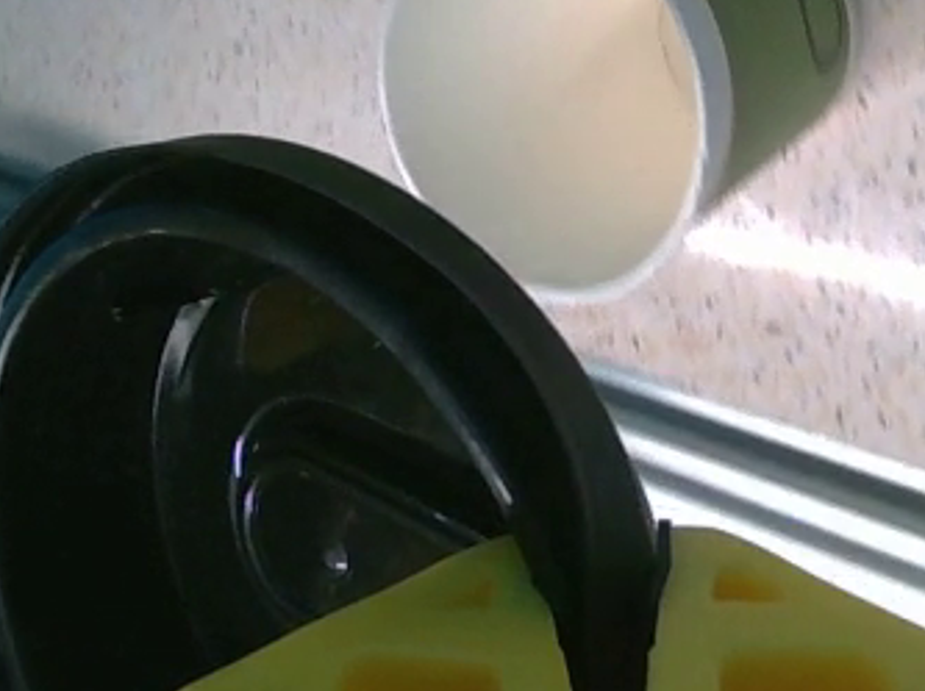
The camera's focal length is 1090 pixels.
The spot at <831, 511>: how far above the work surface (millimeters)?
0 millimetres

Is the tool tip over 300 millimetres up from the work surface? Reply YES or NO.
NO

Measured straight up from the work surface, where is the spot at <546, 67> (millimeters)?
60 millimetres

